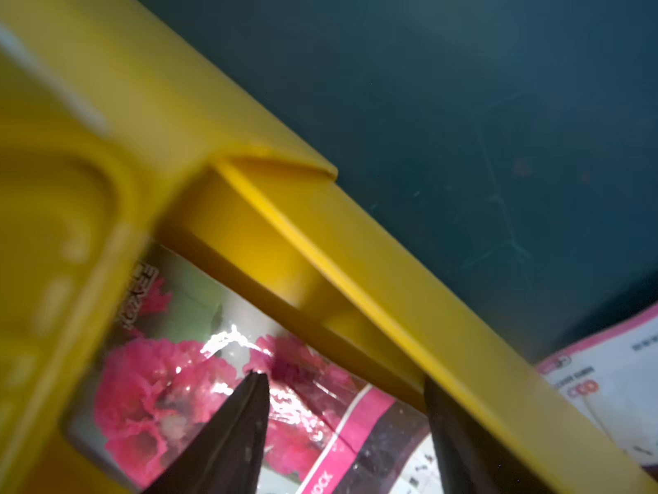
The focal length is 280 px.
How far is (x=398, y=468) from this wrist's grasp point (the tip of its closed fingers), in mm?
37

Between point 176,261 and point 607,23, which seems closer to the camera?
point 607,23

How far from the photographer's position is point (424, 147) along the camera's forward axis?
0.091 metres

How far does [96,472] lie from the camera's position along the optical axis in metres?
0.138

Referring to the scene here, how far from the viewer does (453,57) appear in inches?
3.30

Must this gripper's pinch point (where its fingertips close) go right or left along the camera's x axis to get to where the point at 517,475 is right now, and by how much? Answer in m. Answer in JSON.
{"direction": "right", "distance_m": 0.033}

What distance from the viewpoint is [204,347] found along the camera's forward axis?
11.3 cm

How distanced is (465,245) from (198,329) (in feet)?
0.341

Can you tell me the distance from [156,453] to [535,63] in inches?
7.82

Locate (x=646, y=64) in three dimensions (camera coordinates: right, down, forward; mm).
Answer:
(91, -48, 73)

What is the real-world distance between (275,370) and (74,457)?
11.3 centimetres

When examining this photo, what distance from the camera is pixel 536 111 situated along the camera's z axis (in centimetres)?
8.1

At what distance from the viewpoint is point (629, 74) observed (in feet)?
0.244

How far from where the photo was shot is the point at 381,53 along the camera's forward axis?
89mm

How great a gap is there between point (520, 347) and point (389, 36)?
108 millimetres

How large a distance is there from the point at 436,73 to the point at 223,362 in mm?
124

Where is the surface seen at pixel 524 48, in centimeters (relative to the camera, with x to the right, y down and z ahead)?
(5.9, -5.6, 7.9)

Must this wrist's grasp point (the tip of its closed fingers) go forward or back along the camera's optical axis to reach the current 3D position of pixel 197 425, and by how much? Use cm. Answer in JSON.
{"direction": "forward", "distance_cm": 2.3}

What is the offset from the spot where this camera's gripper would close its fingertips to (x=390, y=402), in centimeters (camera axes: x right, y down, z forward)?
(1.3, 0.6, 0.6)

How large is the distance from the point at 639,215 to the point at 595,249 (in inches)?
0.57

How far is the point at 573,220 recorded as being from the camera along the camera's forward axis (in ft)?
0.277

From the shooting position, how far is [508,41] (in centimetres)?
8.0

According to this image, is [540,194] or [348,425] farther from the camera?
[348,425]

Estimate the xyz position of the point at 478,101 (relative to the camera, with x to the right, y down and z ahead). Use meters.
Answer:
(0.048, -0.043, 0.084)
